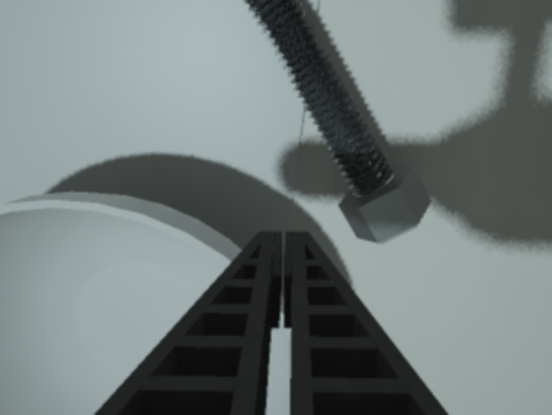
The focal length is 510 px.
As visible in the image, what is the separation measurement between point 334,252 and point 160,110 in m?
0.11

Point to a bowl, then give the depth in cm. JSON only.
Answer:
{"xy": [46, 331], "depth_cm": 27.1}

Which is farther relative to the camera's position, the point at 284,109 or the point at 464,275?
the point at 464,275

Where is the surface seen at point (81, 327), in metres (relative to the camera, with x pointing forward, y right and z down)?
(0.272, -0.102, 0.063)

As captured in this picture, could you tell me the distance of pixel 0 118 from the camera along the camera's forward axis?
241 mm

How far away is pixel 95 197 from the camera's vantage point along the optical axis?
18.4cm

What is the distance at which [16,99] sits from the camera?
23.7 cm

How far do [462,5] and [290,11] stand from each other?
7.4 centimetres

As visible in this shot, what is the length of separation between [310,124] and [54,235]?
129 millimetres

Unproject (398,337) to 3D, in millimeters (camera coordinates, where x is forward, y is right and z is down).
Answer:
(265, 63, 67)

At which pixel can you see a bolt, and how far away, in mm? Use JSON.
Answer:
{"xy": [374, 185], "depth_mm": 212}

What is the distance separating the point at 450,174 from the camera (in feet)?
0.77

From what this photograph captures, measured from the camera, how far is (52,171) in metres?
0.25

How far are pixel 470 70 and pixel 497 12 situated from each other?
0.03 metres

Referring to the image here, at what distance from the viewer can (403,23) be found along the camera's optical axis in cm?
21.4

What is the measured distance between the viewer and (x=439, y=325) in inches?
10.27

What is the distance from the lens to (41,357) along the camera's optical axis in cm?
27.2
